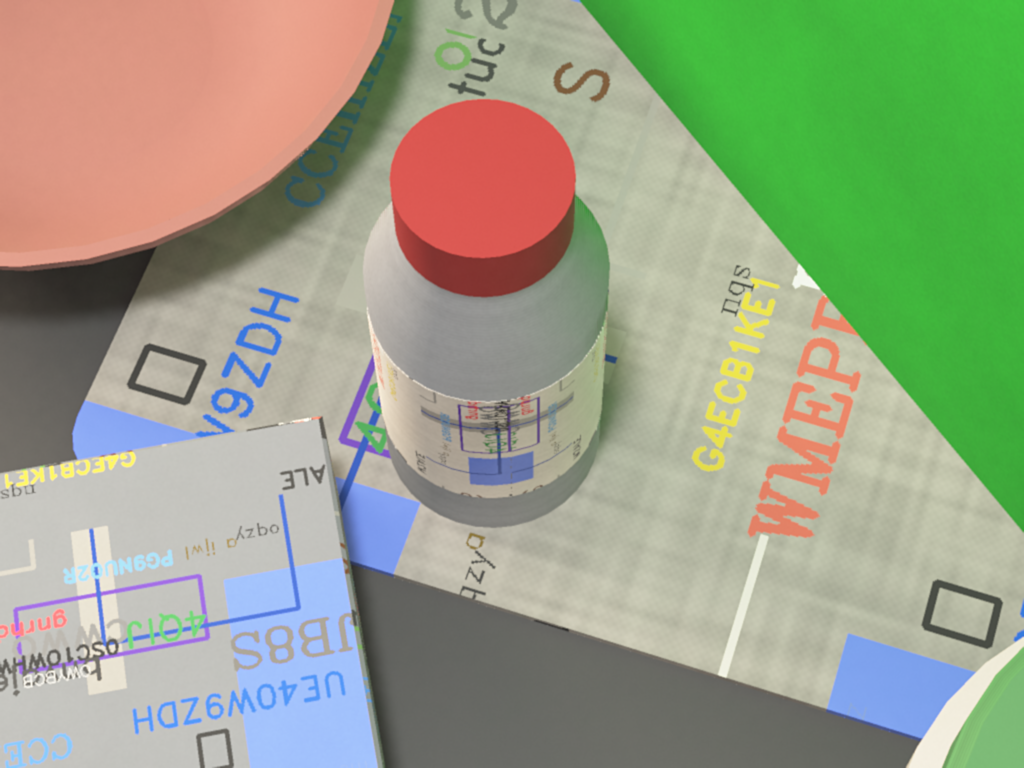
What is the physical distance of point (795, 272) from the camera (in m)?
0.45

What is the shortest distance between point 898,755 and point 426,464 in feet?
0.34

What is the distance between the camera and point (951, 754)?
26.7 centimetres

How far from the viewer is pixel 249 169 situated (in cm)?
43.5

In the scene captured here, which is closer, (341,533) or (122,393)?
(341,533)

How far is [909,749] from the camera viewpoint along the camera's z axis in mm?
402

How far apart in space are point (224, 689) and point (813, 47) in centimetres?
15.6

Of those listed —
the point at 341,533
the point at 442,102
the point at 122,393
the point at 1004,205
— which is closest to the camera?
the point at 1004,205

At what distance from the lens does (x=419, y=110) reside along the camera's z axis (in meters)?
0.46

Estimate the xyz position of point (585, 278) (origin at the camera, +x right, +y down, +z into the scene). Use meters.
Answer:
(0.012, -0.018, 0.361)

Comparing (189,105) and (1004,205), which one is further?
(189,105)

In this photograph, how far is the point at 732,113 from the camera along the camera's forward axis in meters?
0.43

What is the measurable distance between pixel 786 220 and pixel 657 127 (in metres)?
0.04

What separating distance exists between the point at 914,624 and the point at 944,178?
9.1 cm

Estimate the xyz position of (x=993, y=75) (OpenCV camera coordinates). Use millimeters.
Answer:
(76, -49, 339)

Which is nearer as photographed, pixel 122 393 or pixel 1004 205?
pixel 1004 205

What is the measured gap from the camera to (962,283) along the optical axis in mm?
386

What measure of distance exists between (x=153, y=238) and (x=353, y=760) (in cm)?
10.8

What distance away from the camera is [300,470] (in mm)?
390

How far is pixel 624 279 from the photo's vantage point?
44.5 centimetres

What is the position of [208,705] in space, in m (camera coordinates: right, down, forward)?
(-0.053, 0.056, 0.371)

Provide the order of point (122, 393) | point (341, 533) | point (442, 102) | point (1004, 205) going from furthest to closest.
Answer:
point (442, 102) > point (122, 393) > point (341, 533) > point (1004, 205)

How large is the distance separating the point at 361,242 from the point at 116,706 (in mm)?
122
